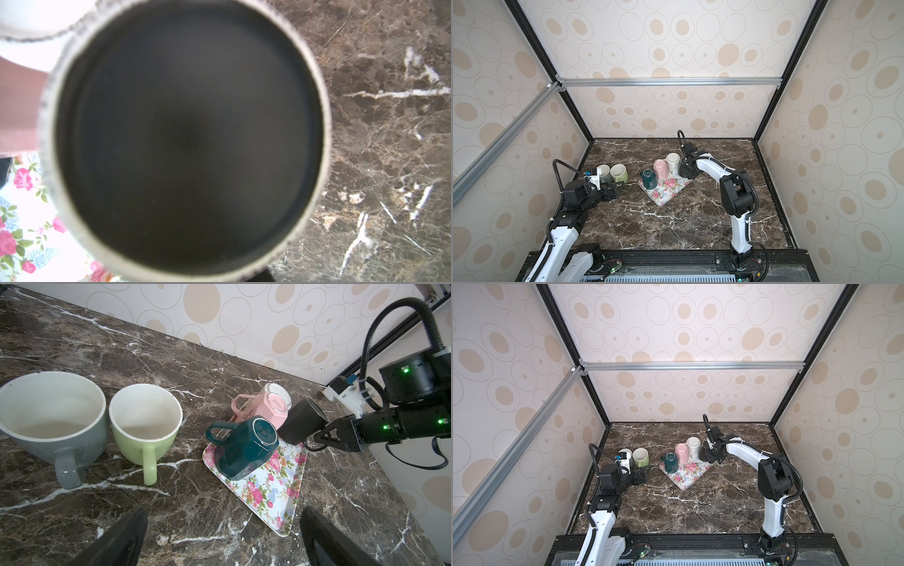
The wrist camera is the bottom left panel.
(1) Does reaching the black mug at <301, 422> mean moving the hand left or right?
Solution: right
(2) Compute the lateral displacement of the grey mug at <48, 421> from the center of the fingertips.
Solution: left: 21.4 centimeters
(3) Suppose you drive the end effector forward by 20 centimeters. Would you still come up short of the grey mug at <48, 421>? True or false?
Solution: false
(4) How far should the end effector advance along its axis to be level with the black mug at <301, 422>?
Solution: roughly 27.8 centimeters
